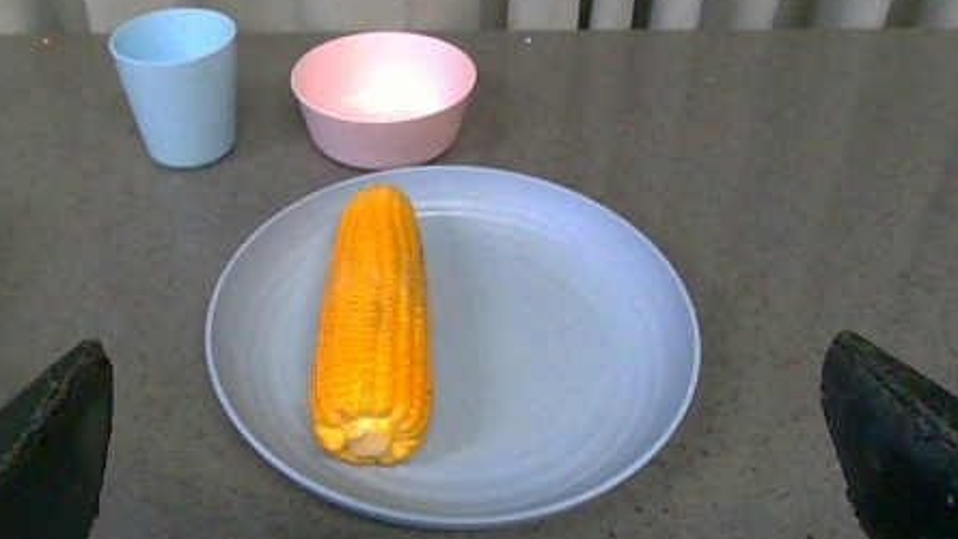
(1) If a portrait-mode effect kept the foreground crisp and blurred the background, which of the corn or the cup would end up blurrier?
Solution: the cup
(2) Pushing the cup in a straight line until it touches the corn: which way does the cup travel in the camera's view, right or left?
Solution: right
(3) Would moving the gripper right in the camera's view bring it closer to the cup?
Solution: no
